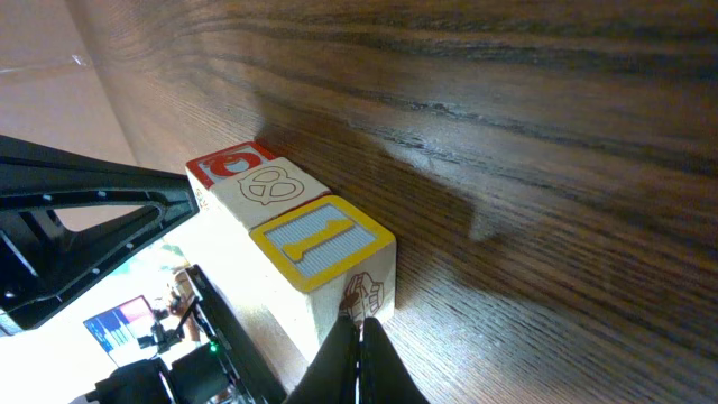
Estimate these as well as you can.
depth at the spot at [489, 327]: 8 centimetres
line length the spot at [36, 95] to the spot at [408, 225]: 89 centimetres
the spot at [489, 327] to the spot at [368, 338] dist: 3 centimetres
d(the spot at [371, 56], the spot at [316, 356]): 6 centimetres
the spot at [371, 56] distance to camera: 8 centimetres
